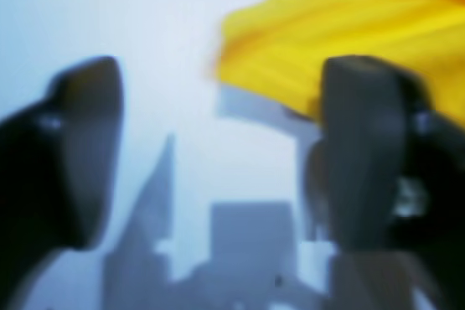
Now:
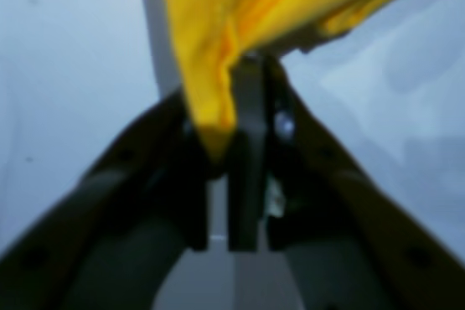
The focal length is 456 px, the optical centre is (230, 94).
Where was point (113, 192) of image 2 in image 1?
on the gripper
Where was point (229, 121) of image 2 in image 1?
moved
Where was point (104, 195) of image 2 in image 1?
on the gripper
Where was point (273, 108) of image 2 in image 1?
on the gripper
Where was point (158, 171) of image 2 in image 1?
on the gripper
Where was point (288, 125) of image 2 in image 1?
on the gripper
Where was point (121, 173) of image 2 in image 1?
on the gripper
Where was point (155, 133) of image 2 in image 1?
on the gripper
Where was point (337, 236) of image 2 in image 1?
on the gripper
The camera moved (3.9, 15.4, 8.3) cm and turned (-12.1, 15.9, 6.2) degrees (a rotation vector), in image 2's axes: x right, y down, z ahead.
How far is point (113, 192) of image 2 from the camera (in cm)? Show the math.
Same point in image 1: it moves with the camera, so can't triangulate
Depth by eye ≈ 7.3 cm
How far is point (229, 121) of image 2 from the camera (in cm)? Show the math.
Same point in image 1: it moved, so can't triangulate
Depth by eye ≈ 9.2 cm
